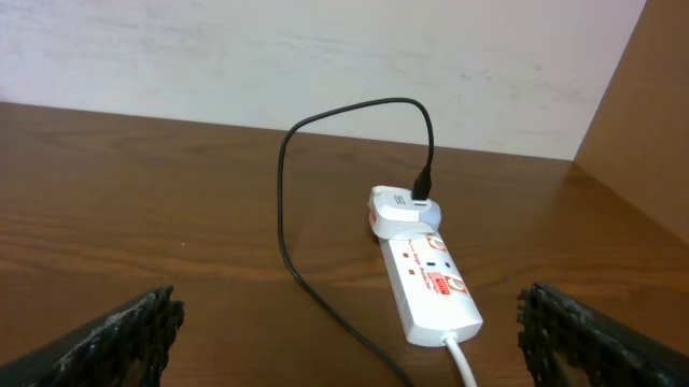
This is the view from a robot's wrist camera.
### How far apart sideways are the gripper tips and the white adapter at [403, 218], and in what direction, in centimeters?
Right 6.1 centimeters.

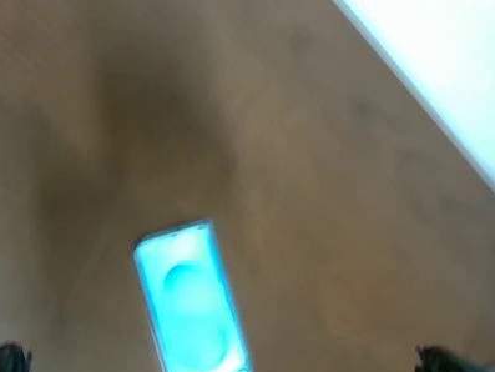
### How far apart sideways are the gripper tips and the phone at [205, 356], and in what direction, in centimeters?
Left 1.2 centimeters.

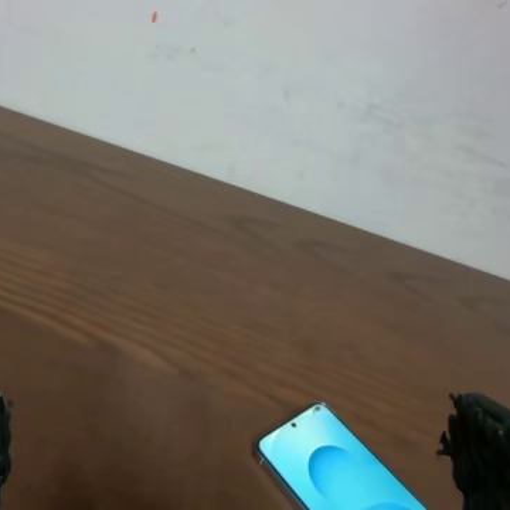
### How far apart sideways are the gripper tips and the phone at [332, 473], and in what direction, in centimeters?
Right 6.4 centimeters.

